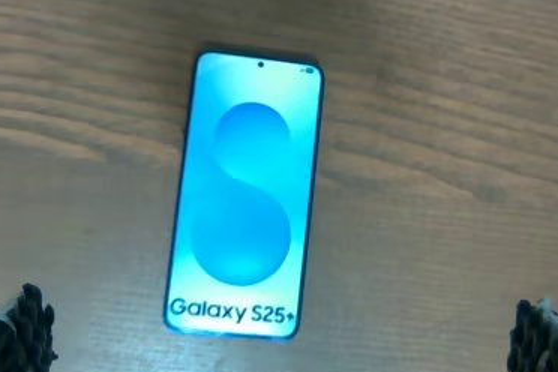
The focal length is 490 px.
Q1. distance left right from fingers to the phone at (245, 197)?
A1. 0.021 m to the left, more or less.

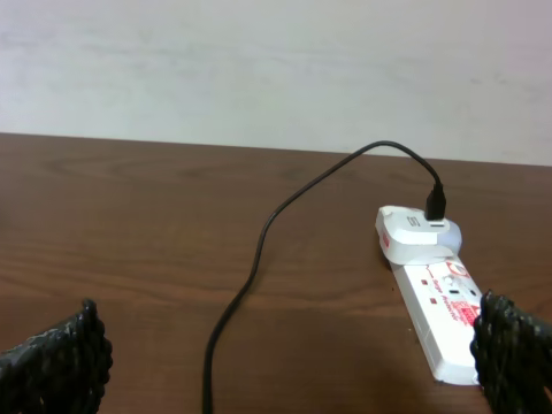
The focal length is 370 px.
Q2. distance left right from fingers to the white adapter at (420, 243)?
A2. 0.120 m to the right, more or less.

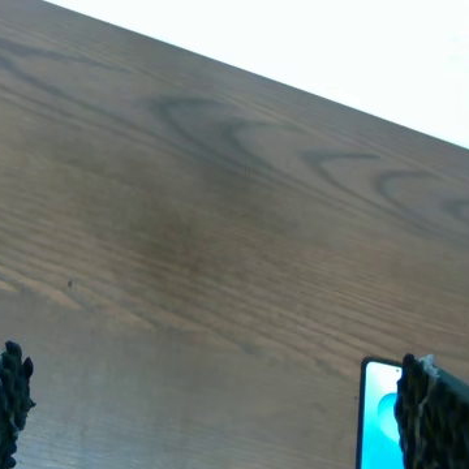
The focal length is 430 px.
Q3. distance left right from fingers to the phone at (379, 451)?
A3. 0.160 m to the right, more or less.

